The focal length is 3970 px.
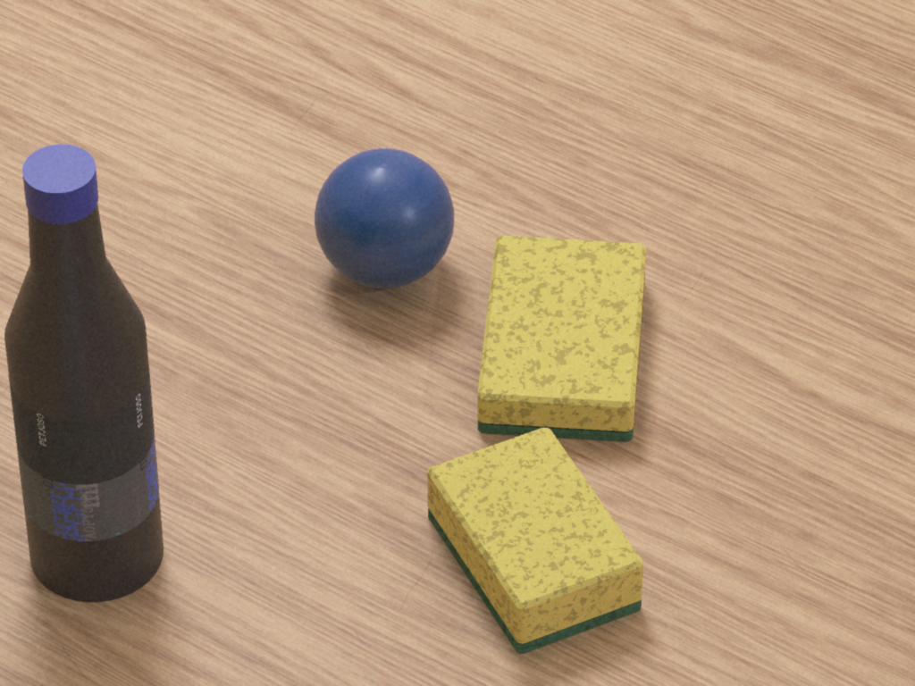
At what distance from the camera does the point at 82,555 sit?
68.43 inches

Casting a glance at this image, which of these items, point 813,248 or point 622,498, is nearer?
point 622,498

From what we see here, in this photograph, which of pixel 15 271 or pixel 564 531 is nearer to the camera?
pixel 564 531

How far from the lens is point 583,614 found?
1737 millimetres

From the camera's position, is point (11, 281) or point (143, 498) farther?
point (11, 281)

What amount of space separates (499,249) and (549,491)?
0.547 feet

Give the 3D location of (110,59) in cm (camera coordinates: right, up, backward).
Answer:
(-17.7, 14.5, -202.6)

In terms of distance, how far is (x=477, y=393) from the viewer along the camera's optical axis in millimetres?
1820

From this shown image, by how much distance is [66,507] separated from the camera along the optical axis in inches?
67.64

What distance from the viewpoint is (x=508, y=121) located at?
1.991m

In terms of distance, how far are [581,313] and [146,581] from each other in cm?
24.6

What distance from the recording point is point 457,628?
5.735 ft

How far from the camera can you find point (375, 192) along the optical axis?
1.859 m

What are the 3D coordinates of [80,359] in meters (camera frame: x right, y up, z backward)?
(-0.157, -0.007, -1.660)

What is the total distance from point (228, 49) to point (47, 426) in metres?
0.397

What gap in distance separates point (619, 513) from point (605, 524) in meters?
0.050

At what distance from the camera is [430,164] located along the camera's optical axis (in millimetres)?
1968

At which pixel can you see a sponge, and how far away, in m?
(562,338), 1.842 m
